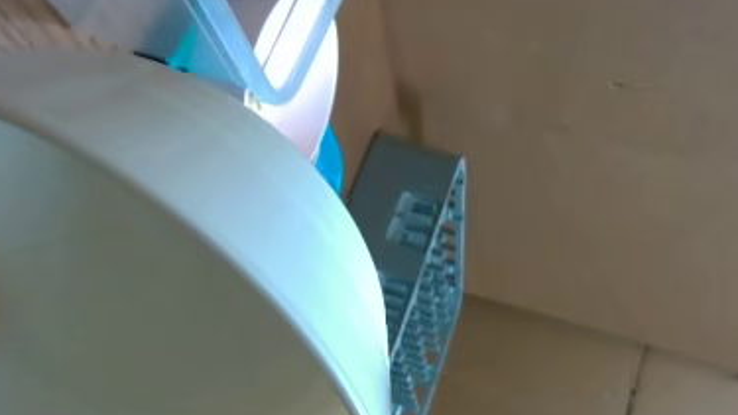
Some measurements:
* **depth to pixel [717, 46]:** 54.3 centimeters
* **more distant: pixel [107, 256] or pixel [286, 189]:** Pixel [107, 256]
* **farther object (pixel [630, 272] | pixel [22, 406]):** Pixel [630, 272]
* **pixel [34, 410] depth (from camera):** 13.4 centimeters
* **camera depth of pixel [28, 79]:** 7.5 centimeters
